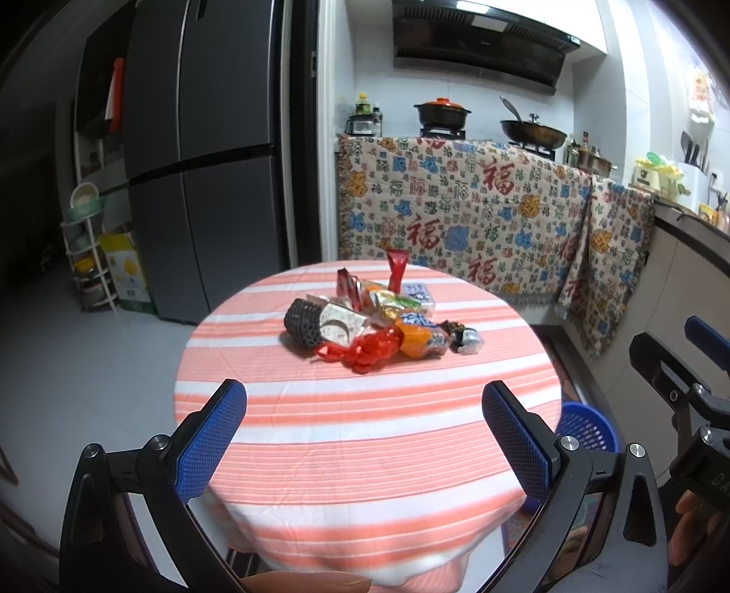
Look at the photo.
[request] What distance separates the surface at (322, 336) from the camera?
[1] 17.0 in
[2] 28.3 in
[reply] 1
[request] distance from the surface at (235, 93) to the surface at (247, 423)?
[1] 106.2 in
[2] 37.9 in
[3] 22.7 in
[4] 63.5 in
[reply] 2
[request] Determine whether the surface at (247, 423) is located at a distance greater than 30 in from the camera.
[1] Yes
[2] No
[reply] 2
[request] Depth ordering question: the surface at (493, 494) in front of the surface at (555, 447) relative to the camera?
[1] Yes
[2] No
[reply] 2
